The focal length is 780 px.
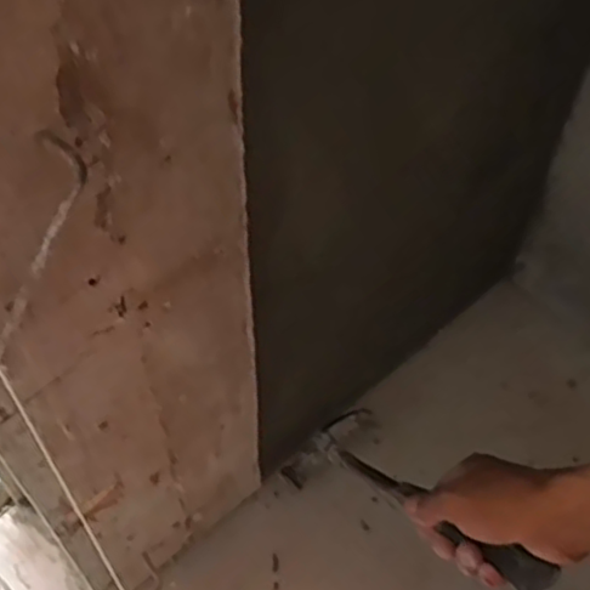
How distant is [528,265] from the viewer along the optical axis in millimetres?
861

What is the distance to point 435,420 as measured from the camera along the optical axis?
0.772 m

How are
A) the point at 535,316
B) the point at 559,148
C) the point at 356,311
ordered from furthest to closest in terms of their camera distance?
the point at 535,316
the point at 559,148
the point at 356,311

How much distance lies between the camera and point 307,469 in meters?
0.700

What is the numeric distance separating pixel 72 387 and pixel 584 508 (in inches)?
12.05

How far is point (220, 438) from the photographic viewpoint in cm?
57.4

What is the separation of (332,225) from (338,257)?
1.62 inches

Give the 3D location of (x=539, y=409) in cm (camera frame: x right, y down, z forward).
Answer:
(24.8, 11.7, 79.2)

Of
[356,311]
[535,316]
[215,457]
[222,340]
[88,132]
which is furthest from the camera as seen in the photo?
[535,316]

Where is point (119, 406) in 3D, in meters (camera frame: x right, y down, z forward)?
(-0.100, 0.064, 0.442)

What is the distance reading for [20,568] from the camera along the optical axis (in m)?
0.676

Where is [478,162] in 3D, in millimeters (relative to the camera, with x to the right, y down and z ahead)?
(149, -107, 653)

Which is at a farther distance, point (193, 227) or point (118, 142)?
point (193, 227)

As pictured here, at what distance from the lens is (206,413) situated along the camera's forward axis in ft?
1.741

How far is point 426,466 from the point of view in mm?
749

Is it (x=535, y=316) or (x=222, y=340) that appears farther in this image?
(x=535, y=316)

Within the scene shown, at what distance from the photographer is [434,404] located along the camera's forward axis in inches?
30.68

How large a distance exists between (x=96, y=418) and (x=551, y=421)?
20.23 inches

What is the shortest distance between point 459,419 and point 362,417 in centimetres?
12.5

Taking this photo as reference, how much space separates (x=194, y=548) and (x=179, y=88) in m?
0.476

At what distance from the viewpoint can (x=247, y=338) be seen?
1.663ft

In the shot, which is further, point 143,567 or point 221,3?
point 143,567

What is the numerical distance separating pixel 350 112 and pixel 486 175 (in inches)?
9.47
